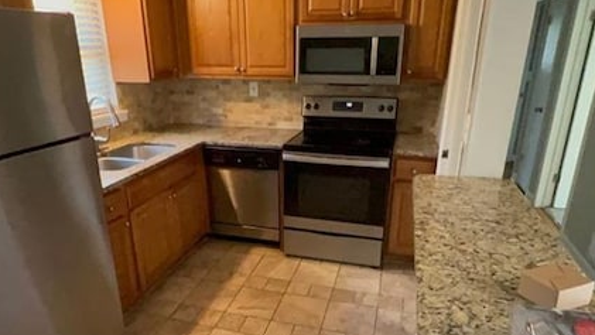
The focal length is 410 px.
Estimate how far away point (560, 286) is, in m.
0.911
